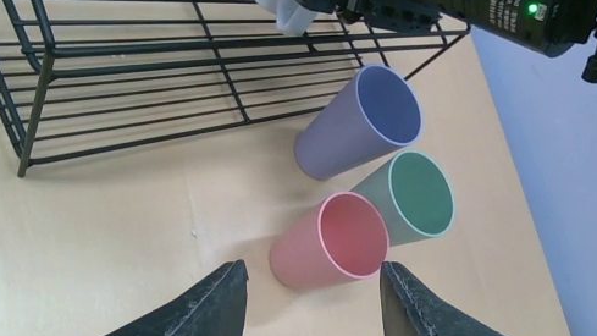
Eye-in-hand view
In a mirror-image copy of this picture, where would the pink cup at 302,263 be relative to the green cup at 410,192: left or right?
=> right
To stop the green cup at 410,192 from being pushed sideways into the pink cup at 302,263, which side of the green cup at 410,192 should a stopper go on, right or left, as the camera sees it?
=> left
